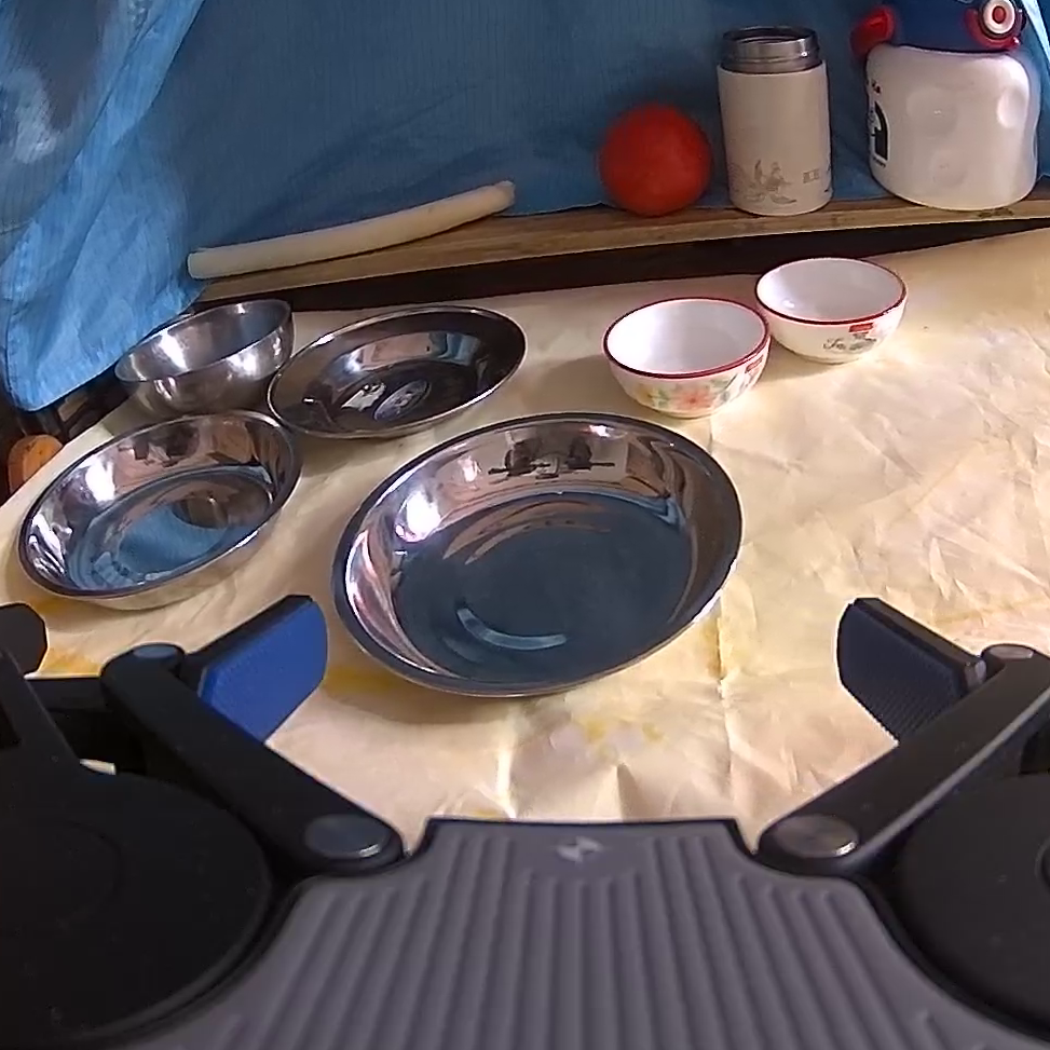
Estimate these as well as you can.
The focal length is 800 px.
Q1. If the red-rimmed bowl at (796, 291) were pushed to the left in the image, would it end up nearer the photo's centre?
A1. yes

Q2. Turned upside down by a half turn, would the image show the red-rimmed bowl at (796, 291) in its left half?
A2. yes

